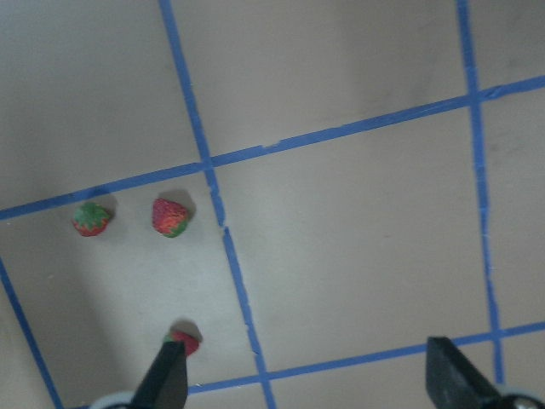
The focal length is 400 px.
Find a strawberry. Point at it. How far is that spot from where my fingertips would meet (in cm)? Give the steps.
Where the fingertips would meet: pixel (303, 348), depth ≈ 16.0 cm
Strawberry: pixel (171, 216), depth ≈ 35.6 cm
Forward = object depth - fingertip depth = 35.6 - 16.0 = 19.6 cm
Right of the fingertips ≈ -10.4 cm
Down from the fingertips ≈ -4.8 cm
Distance = √(forward² + right² + down²) = √(19.6² + (-10.4)² + (-4.8)²) = 22.7 cm
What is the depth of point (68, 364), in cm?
42.9
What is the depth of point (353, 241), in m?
0.38
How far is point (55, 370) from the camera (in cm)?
43.2
